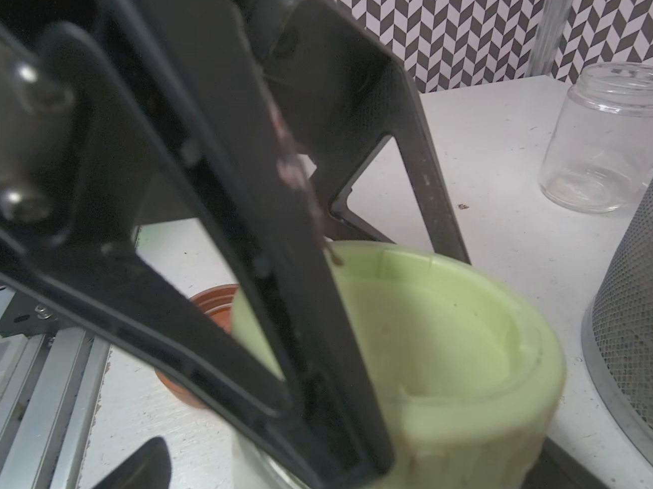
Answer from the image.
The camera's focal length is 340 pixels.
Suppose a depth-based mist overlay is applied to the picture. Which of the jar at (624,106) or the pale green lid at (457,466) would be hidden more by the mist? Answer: The jar.
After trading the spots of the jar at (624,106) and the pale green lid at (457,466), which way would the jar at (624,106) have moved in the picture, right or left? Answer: Left.
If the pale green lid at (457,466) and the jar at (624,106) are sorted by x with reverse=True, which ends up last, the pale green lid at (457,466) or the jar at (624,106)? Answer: The pale green lid.
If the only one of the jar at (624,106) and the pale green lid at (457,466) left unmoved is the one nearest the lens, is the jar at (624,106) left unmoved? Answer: No.
